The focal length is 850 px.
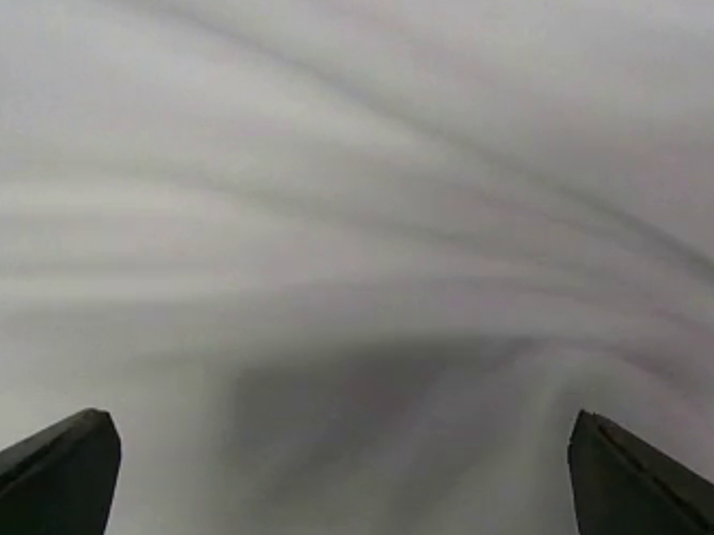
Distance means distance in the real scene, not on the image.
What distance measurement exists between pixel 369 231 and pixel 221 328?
4.1 cm

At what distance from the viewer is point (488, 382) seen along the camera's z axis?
0.611 ft

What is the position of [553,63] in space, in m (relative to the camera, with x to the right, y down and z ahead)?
(0.040, -0.041, 0.175)

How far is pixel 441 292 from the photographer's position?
0.18 metres

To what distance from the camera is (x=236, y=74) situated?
184 millimetres

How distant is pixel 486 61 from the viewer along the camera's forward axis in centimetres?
17.7

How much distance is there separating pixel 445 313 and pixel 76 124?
9.1 centimetres

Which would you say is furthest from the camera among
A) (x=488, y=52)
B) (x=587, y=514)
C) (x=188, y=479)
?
(x=188, y=479)

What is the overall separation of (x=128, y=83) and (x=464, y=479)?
0.378 ft

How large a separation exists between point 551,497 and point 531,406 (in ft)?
0.07

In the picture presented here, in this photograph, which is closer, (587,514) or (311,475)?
(587,514)

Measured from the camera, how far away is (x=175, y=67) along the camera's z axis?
18.5cm

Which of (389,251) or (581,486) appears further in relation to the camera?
(389,251)

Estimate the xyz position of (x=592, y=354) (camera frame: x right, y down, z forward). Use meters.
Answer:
(0.051, 0.019, 0.182)

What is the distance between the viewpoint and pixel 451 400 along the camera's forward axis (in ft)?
0.62

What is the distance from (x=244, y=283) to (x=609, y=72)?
8.9 cm

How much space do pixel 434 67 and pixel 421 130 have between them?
1.3cm

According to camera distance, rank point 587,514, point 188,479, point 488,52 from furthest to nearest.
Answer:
point 188,479, point 488,52, point 587,514

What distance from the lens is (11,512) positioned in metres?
0.11

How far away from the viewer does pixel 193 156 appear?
0.19 meters

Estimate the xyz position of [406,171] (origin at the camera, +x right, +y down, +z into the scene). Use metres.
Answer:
(0.011, -0.020, 0.182)

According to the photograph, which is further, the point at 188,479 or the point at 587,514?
the point at 188,479

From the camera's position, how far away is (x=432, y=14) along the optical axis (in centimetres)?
17.7
